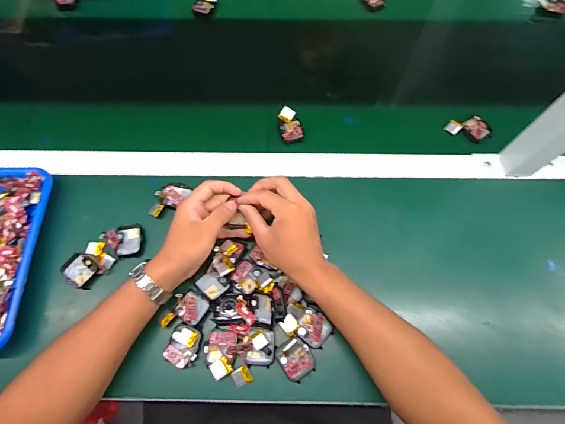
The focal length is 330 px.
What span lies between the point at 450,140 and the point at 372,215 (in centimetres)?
18.8

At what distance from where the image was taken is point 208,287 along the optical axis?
1.425ft

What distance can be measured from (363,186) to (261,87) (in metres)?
0.827

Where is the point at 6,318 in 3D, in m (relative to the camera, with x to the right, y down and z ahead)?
(-0.334, 0.128, 0.403)

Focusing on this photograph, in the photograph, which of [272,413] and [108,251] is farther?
[272,413]

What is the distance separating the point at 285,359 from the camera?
402mm

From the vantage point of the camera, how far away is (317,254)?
15.36 inches

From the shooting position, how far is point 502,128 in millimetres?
521

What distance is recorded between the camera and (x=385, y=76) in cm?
99.0

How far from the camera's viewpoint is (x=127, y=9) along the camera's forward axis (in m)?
0.748

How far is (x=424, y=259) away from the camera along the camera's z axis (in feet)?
1.534

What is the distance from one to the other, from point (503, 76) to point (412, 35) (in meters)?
0.281

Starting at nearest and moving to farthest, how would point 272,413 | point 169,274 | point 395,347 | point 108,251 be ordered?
point 395,347
point 169,274
point 108,251
point 272,413

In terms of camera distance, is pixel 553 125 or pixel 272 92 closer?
pixel 553 125

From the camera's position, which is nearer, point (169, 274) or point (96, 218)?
point (169, 274)

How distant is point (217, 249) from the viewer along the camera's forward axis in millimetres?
452

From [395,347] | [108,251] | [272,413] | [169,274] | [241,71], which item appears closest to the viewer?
[395,347]

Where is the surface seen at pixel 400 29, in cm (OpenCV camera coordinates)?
(32.1, -49.5, 90.5)

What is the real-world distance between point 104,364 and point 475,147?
0.584 metres

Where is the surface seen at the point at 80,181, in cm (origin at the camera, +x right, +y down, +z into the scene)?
(-29.0, -4.4, 47.7)

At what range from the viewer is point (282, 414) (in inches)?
24.43

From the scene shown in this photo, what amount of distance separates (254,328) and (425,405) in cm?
20.1

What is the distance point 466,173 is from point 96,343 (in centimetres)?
53.2
